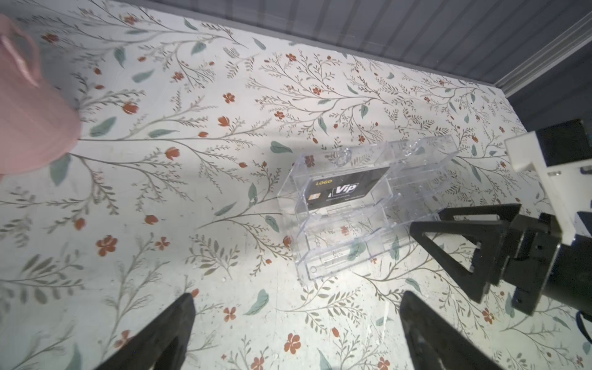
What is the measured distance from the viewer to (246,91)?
30.9 centimetres

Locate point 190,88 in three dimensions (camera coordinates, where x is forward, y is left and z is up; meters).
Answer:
(0.282, 0.143, 0.122)

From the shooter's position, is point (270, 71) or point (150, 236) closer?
point (150, 236)

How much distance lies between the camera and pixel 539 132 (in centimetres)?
16.8

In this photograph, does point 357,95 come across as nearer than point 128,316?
No

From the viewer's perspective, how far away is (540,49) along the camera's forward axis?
51.9 cm

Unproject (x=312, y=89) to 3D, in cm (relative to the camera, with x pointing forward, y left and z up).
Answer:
(35.1, -2.7, 15.0)

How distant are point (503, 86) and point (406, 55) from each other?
1.167 ft

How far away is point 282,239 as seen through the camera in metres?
0.244

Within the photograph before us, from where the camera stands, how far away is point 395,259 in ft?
0.905

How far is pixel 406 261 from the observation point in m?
0.280

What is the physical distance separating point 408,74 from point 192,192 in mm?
484

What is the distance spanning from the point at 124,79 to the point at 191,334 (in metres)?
0.288

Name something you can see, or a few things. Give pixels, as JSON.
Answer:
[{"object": "clear box", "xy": [352, 230]}]

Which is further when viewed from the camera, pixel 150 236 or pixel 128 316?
pixel 150 236

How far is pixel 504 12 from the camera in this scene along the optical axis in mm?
428

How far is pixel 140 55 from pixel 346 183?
315 millimetres

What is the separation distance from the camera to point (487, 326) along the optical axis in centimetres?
27.8
